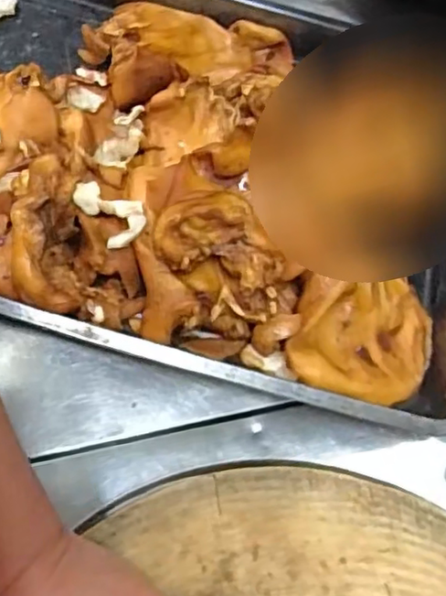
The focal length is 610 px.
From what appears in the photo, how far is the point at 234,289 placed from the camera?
509 mm

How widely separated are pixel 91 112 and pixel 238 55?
0.558ft

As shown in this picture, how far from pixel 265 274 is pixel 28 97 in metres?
0.26

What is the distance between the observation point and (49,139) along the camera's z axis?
0.52 metres

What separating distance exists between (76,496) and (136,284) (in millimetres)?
177

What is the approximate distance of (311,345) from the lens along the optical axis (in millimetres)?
532

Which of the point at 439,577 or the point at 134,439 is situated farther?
the point at 134,439

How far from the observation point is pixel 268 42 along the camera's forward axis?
0.64m

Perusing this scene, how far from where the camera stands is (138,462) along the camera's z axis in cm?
49.5

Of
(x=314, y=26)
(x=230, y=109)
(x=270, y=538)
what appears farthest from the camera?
(x=314, y=26)

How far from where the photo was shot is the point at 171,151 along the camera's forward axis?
1.832 feet

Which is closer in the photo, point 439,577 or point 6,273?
point 439,577

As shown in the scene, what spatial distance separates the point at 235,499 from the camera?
16.73 inches

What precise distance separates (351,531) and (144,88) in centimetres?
40.4

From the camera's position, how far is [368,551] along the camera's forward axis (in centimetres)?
43.7

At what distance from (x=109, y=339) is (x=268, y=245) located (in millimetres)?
142

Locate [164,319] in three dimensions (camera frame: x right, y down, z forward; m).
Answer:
(-0.049, 0.017, 0.483)

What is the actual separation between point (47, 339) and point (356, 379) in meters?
0.26

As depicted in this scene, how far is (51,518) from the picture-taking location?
1.137 feet

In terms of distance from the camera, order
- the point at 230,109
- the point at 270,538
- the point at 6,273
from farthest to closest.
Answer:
the point at 230,109 → the point at 6,273 → the point at 270,538

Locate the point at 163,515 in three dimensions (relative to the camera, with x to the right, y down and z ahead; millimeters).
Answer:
(-42, 142, 410)

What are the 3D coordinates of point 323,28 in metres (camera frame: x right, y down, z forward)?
(0.101, -0.282, 0.642)

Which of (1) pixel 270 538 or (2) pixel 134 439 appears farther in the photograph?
(2) pixel 134 439
